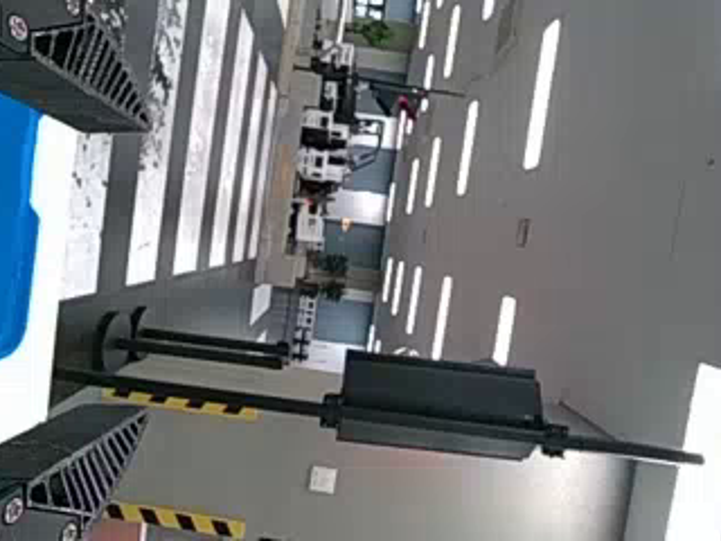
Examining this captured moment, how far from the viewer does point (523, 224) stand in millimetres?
4471

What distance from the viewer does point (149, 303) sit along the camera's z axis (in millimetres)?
2893

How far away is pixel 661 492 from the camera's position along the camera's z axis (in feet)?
7.53

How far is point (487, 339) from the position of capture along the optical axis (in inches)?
192.14

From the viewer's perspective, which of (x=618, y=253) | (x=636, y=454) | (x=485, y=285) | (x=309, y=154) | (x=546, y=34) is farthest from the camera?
(x=309, y=154)

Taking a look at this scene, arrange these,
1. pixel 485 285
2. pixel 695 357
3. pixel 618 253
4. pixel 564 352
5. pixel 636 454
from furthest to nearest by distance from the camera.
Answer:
pixel 485 285
pixel 564 352
pixel 618 253
pixel 695 357
pixel 636 454

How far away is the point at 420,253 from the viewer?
879.9 cm

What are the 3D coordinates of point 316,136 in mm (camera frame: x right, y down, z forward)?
(-869, -2609, 9424)

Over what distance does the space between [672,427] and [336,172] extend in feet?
28.36

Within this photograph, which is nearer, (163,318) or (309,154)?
(163,318)

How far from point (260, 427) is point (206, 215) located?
2.03 meters

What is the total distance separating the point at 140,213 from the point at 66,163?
2208 millimetres

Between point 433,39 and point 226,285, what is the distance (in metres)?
7.70

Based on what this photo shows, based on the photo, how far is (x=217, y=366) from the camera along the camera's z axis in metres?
2.84

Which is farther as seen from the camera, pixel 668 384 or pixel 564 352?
pixel 564 352

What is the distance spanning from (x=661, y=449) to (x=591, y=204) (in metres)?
2.00

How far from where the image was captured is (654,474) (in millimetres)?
2355

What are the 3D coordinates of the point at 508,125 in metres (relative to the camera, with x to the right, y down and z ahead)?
(1.574, -1.566, 5.340)

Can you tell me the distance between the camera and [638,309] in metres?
2.67

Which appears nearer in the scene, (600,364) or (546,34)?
(600,364)

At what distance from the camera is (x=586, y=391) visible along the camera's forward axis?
119.73 inches

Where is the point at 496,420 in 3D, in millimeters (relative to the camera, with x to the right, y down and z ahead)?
(472, 524, 1737)

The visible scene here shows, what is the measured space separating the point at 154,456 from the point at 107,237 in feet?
3.67
